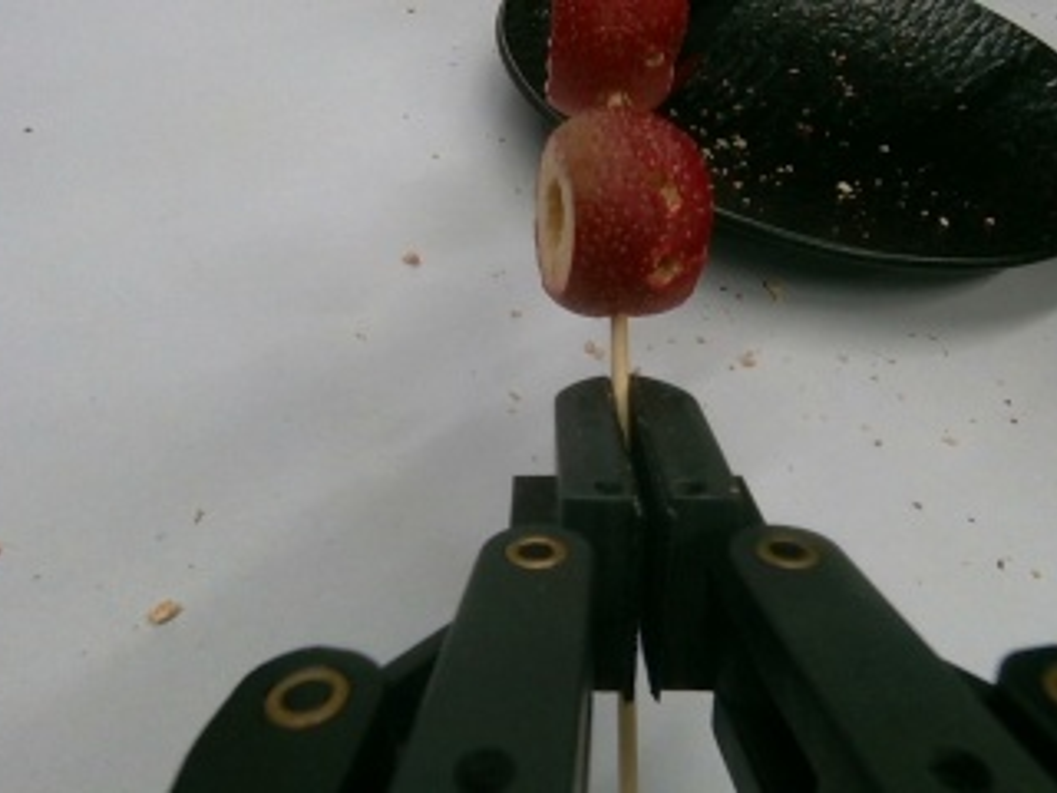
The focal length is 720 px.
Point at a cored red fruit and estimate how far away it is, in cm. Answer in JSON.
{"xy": [625, 209], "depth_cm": 8.1}
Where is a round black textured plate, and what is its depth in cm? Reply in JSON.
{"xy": [916, 143], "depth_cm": 23.8}
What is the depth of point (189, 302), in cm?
17.1
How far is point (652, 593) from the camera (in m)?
0.080
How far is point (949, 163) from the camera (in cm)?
23.0
